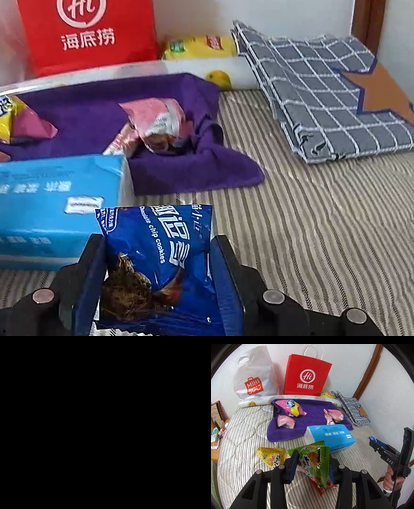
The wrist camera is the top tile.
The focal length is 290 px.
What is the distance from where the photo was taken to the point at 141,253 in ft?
0.34

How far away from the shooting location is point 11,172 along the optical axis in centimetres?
20.2

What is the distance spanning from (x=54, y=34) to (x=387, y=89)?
0.56m

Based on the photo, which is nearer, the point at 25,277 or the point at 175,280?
the point at 175,280

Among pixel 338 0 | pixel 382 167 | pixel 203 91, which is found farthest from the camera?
pixel 338 0

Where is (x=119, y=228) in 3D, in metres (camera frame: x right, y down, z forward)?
(-0.034, 0.024, 0.109)

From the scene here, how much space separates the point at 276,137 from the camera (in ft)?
1.16

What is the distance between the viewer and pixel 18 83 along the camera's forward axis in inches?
15.42

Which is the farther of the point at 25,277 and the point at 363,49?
the point at 363,49

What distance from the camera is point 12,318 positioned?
5.6 cm

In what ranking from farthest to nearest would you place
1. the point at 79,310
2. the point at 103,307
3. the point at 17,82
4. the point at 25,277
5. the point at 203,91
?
the point at 17,82, the point at 203,91, the point at 25,277, the point at 103,307, the point at 79,310

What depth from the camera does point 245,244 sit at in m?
0.23

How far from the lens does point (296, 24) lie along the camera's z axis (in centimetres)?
54.6

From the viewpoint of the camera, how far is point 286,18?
53.6cm

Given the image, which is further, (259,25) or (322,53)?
(259,25)

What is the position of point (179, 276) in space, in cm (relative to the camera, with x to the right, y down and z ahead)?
(-0.9, 4.2, 10.5)

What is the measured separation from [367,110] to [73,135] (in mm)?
411

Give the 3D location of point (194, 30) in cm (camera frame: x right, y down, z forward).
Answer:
(-1.7, -27.7, 53.2)

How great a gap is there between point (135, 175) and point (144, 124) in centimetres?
5.9

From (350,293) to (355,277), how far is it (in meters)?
0.02

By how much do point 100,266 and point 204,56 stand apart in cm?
43.7

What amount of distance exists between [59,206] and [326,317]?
0.18 meters

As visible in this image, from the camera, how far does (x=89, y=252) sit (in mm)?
95
